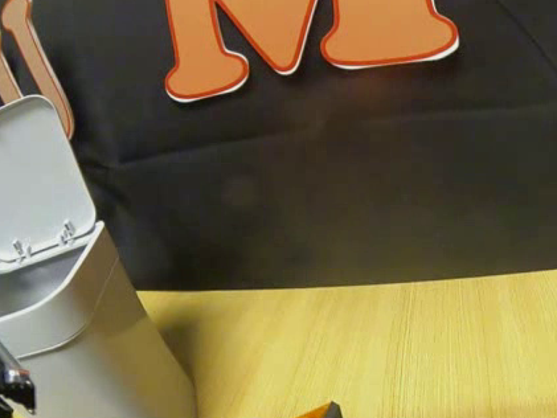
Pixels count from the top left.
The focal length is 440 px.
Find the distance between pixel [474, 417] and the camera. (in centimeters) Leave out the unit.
39.0

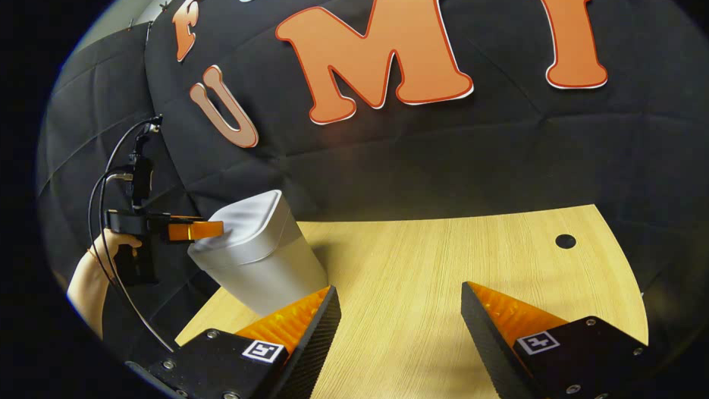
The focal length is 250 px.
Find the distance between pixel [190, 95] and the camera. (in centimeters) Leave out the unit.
62.1

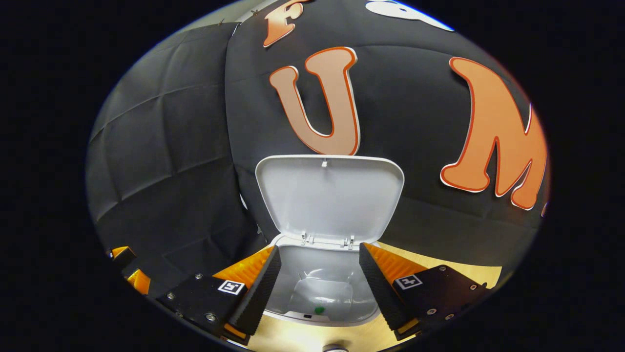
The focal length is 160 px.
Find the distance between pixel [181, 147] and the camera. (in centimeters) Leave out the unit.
47.8

